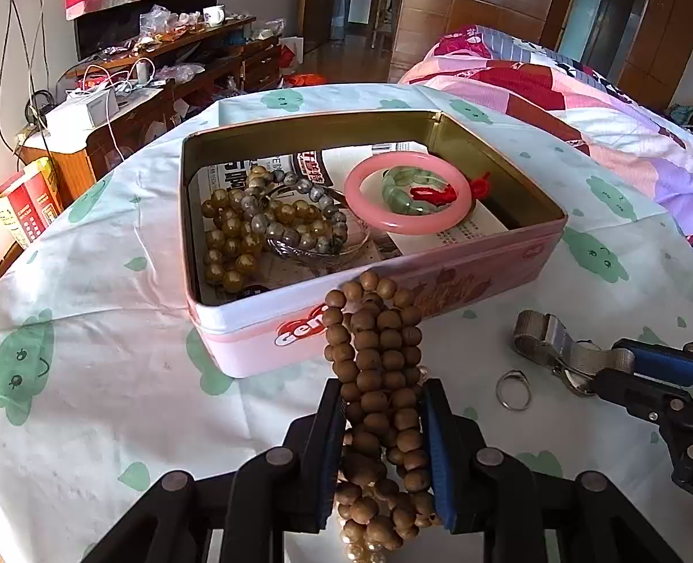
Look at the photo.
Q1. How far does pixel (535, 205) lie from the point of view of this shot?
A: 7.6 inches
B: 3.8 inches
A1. A: 7.6 inches

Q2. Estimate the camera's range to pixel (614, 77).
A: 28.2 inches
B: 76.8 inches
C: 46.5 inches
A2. B: 76.8 inches

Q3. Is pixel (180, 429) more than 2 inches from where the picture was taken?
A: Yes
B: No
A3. A: Yes

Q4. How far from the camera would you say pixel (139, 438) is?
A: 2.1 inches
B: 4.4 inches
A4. B: 4.4 inches

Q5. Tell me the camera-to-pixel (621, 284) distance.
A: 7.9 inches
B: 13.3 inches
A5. A: 7.9 inches

